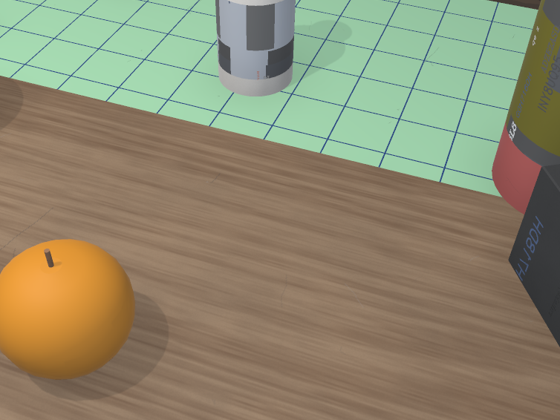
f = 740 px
Input: is the spot at (537, 103) behind the spot at (70, 346) depth-wise
True or false?
Output: true
Input: Which of the two, the spot at (459, 329) or the spot at (77, 329), is further from the camera? Reply in plain English.
Output: The spot at (459, 329), I'd say.
Input: Of the two, the spot at (119, 287) and the spot at (532, 99), which one is farther back? Reply in plain English.
Output: Farther: the spot at (532, 99)
Input: How far away from the viewer does the spot at (345, 232) sit? Reply in plain English.
Output: Close to 445 millimeters.
Input: How far from the spot at (345, 232) is the spot at (532, 99)? Reply in plain English.
Output: About 131 millimeters.
